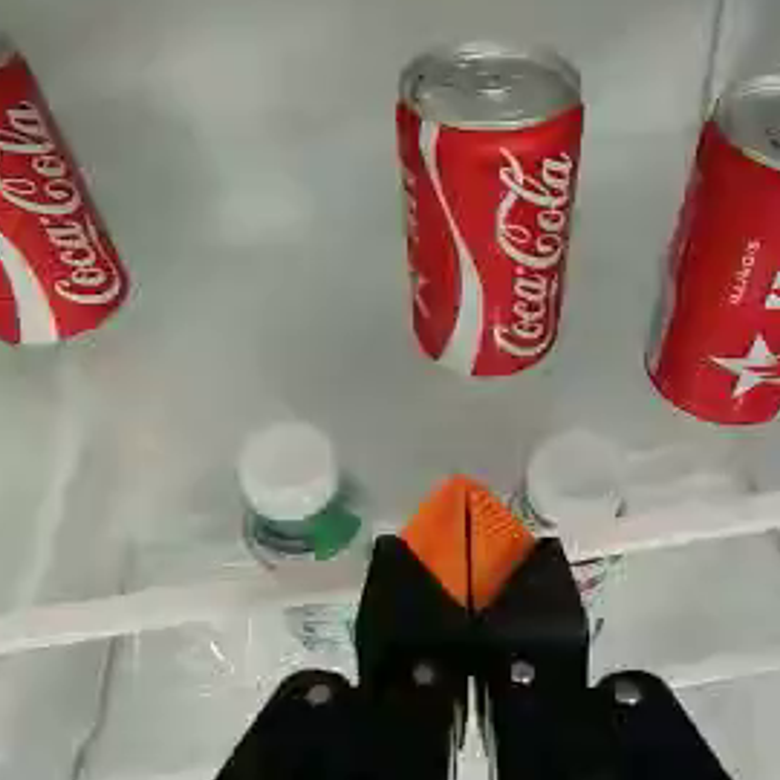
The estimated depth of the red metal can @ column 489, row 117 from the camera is 0.198 m.
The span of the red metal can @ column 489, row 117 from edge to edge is 0.052 m.
